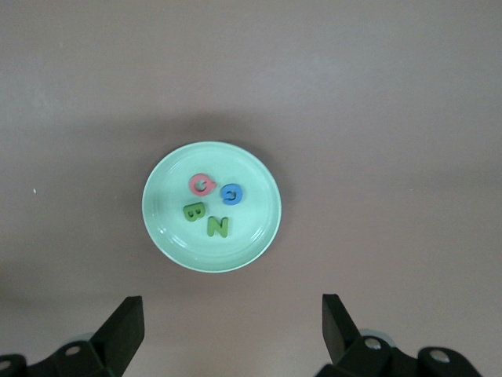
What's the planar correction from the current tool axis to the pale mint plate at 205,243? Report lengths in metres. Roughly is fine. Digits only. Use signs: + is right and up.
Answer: [-0.06, -0.06]
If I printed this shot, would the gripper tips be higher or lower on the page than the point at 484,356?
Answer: higher
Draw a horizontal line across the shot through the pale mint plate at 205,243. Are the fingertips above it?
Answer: no
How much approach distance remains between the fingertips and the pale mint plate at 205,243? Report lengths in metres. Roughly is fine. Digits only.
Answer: 0.30
